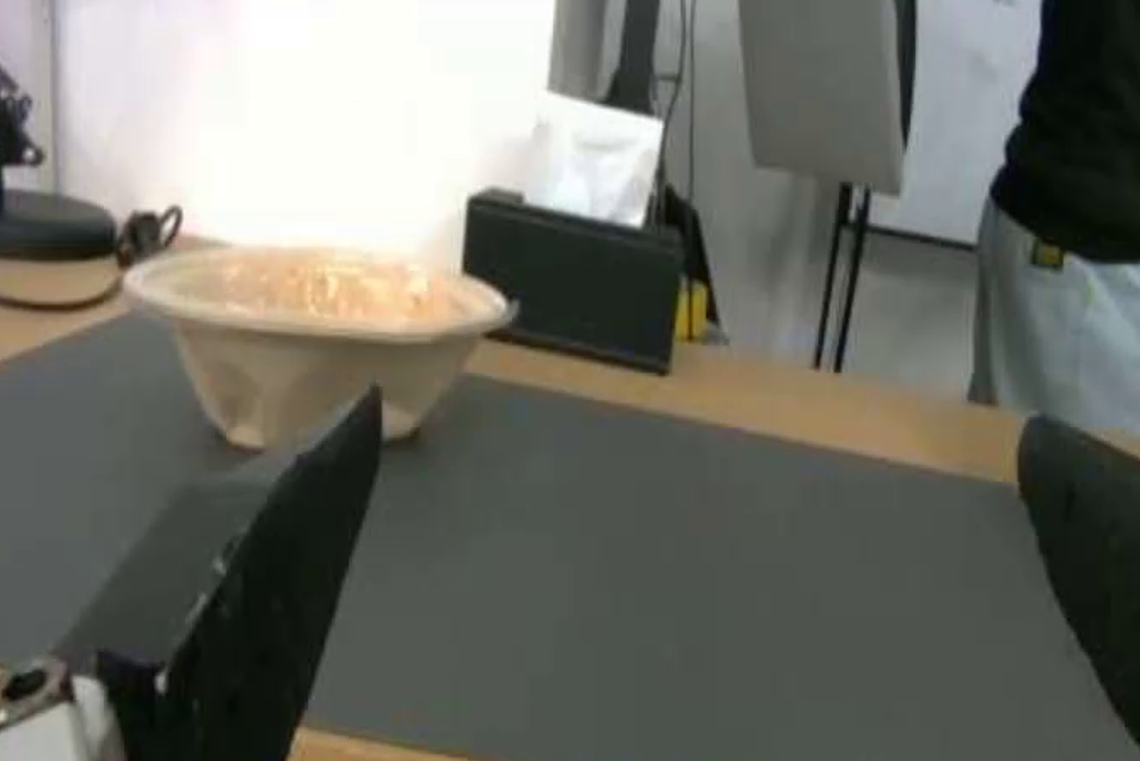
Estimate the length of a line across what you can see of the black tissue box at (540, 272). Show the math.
Real size: about 19.1 cm
Opposite edges: (466, 257), (677, 302)
Size in the image = sqrt((677 - 466)^2 + (302 - 257)^2) = 216 px
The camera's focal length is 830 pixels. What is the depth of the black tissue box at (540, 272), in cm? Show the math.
Distance = focal length * real size / size in the image = 830 * 19.1 / 216 = 73.4 cm
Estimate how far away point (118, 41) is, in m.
0.857
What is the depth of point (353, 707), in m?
0.295
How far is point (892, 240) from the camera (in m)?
2.944
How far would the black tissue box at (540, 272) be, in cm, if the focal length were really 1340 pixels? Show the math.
Distance = focal length * real size / size in the image = 1340 * 19.1 / 216 = 118.5 cm
